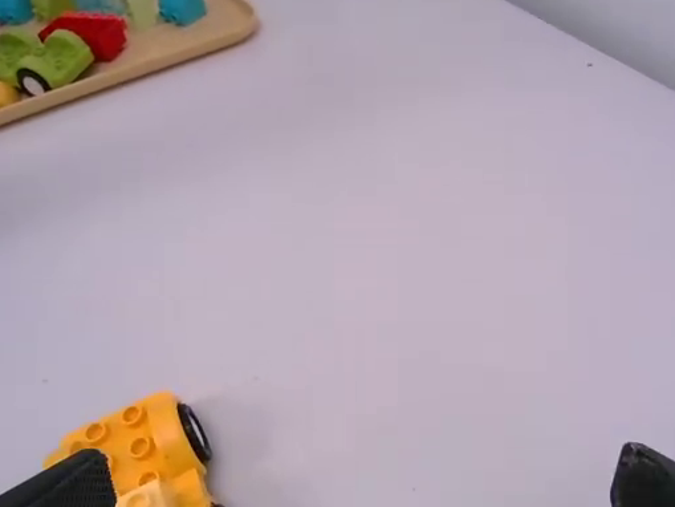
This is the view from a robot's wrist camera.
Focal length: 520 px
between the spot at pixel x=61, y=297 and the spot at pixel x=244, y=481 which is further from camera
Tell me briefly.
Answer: The spot at pixel x=61, y=297 is farther.
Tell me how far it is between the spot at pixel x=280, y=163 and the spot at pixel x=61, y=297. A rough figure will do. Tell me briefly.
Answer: Close to 157 mm.
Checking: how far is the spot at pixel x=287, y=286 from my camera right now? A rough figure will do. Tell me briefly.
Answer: Around 287 mm.
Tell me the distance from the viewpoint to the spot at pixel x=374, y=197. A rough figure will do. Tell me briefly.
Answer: Approximately 326 mm.
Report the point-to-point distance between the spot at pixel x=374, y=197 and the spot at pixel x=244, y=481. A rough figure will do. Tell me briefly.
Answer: Estimated: 182 mm.
